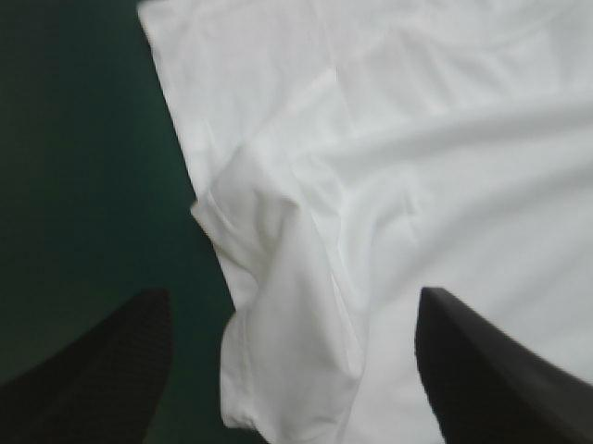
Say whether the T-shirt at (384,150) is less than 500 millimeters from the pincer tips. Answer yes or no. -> yes
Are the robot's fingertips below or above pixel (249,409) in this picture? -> above
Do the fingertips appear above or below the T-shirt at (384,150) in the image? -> below
